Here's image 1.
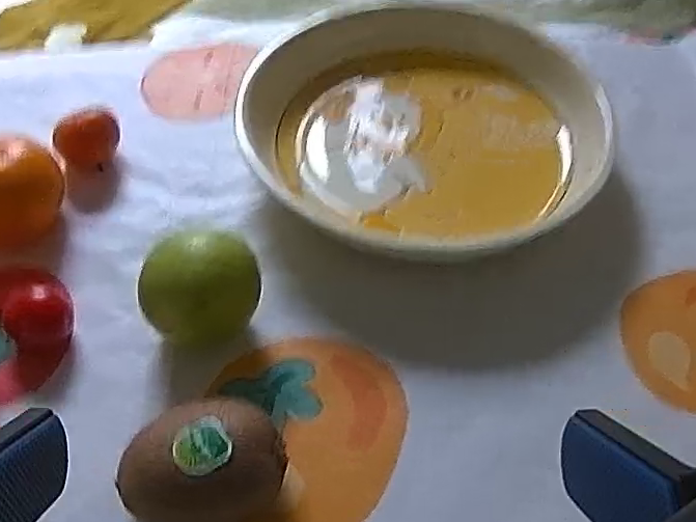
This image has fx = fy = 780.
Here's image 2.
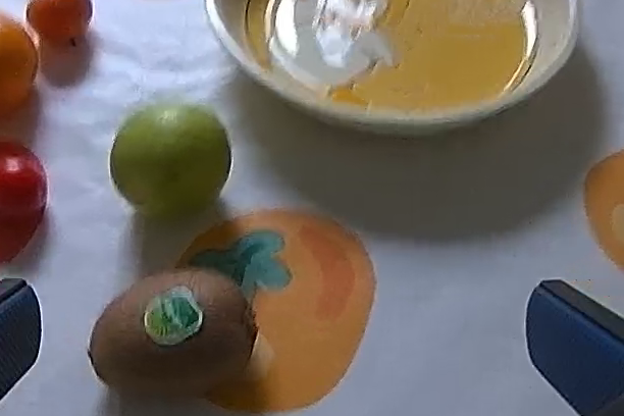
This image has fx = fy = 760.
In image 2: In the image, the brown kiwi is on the left.
